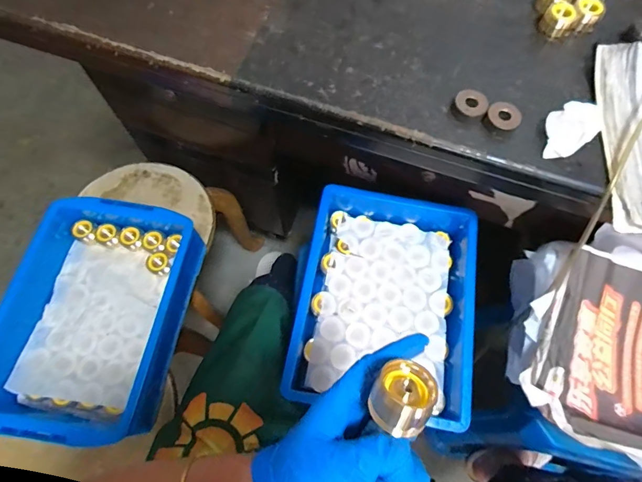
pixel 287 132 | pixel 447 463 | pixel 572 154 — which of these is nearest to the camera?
pixel 572 154

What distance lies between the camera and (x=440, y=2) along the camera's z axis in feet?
1.78

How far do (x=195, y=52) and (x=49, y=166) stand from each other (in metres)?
1.05

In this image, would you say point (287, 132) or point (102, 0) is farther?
point (287, 132)

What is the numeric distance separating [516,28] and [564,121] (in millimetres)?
183

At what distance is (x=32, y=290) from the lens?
0.63 meters

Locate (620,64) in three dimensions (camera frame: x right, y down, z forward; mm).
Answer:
(384, -225, 474)

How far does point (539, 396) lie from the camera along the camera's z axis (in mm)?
505

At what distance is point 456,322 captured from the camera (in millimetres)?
604

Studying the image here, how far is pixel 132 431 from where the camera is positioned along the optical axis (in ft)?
1.82

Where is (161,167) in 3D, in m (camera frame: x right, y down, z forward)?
(-0.328, -0.153, 0.818)

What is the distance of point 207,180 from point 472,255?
0.66 m

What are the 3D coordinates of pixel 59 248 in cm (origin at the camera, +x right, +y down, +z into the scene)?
(-43.8, 1.3, 67.2)

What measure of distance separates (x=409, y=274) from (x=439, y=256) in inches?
2.46

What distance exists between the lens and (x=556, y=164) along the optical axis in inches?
17.47

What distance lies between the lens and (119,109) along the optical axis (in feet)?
2.51

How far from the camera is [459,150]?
1.473ft

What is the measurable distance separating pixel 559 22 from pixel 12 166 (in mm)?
1516

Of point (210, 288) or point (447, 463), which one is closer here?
point (447, 463)

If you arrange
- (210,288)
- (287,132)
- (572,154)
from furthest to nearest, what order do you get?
(210,288) → (287,132) → (572,154)

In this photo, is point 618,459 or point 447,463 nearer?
point 618,459

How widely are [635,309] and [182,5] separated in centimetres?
75.8

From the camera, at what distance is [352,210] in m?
0.70
